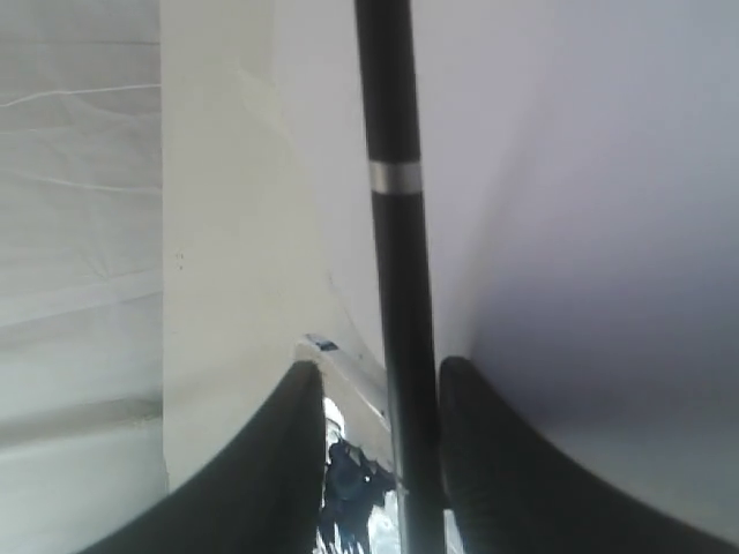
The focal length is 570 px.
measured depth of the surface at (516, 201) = 13 cm
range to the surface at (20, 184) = 63 cm
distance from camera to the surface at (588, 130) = 11 cm
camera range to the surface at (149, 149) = 66 cm
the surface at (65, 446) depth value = 119 cm
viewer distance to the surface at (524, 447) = 8 cm
